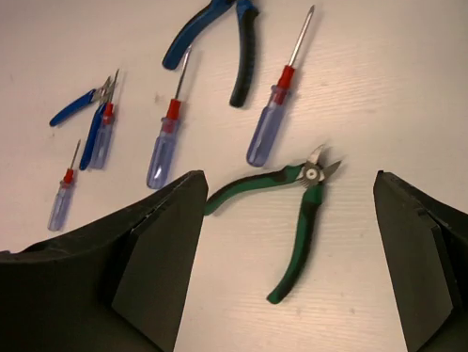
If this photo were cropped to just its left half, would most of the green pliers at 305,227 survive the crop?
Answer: No.
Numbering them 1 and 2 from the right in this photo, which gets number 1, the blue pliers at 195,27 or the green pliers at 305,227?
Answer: The green pliers.
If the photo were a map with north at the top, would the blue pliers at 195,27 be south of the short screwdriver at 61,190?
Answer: No.
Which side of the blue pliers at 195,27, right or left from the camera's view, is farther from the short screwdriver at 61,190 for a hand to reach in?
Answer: Right.
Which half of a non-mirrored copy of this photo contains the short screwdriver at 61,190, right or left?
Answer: Left.
